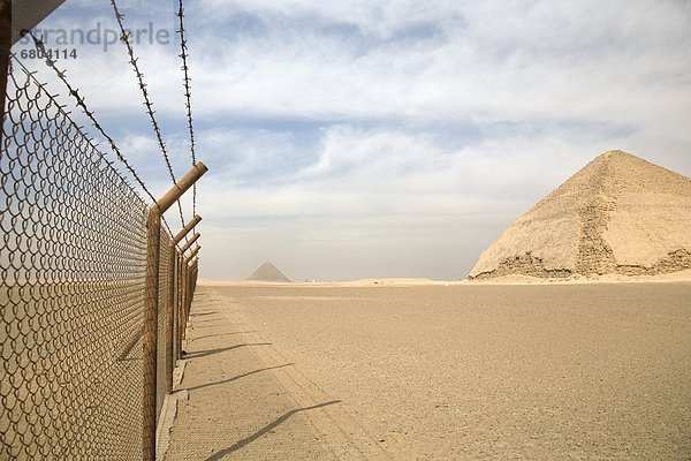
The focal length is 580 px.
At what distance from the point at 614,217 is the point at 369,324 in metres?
70.4

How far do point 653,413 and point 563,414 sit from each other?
110 centimetres

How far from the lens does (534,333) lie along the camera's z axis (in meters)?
15.6

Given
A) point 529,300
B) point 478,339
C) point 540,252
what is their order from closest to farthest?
point 478,339, point 529,300, point 540,252

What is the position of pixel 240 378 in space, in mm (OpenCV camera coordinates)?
(-1636, 2297, 8969)

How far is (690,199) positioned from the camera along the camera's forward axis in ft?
252

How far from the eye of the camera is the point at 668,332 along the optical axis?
1569cm

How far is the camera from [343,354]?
11922mm

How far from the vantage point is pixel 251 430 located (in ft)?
20.0

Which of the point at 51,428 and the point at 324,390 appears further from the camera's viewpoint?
the point at 324,390

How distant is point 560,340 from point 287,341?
6640mm

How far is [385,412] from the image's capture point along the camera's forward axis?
22.9ft

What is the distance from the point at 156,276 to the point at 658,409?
20.4 feet

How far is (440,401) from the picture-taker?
759 centimetres

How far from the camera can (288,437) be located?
583cm

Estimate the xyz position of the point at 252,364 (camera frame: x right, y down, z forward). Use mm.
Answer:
(-1660, 2402, 10344)

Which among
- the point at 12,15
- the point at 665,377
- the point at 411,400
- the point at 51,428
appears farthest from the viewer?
the point at 665,377

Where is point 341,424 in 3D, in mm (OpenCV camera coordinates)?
(-44, 2137, 6363)

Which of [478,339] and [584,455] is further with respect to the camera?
[478,339]

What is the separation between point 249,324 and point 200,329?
7.07ft

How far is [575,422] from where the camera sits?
6.53 metres

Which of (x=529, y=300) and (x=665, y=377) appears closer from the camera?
(x=665, y=377)

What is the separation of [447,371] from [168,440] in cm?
547
